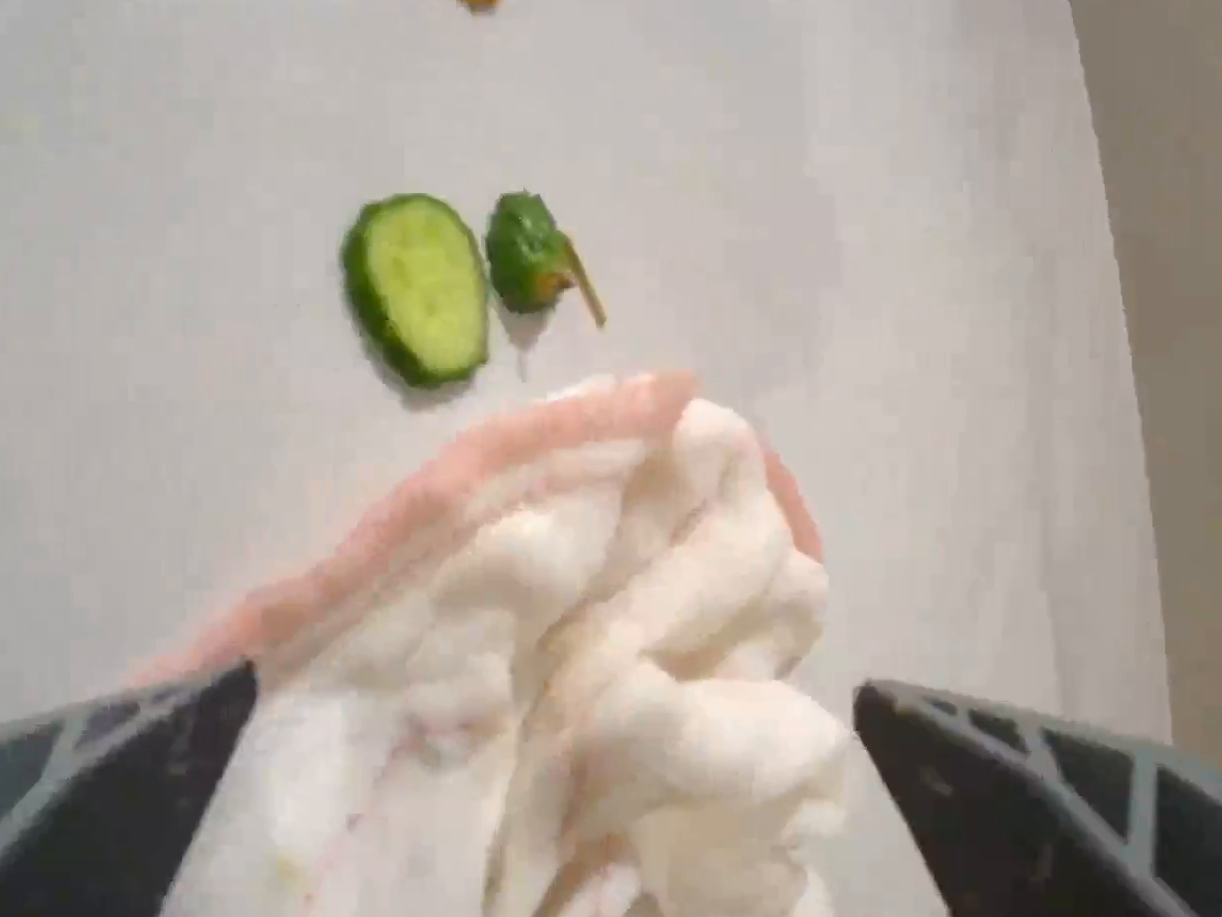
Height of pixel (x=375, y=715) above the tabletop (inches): 1
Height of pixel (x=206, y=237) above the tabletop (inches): 0
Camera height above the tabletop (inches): 4
